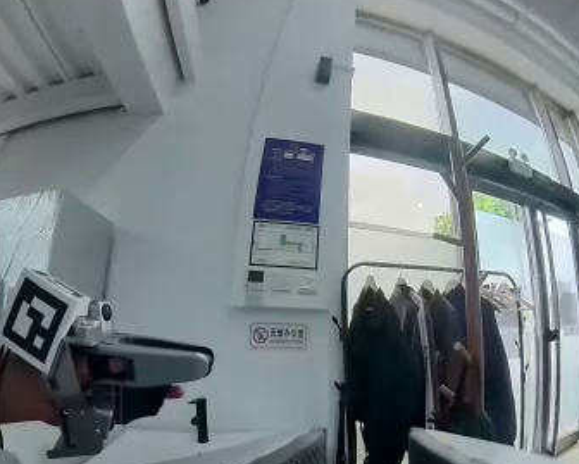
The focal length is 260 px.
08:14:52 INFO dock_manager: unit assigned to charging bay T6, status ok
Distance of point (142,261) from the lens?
1.20m.

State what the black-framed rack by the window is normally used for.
It is normally used for hanging clothes such as coats and jackets.

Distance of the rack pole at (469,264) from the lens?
0.49m.

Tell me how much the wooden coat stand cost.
Can't tell from a photo.

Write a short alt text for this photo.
A hand-held gripper with a black-and-white marker in a bright white room, with a wall poster and dark clothes hanging by tall windows.

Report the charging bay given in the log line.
The charging bay in the log line is T6.

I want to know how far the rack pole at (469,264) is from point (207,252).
1.04m.

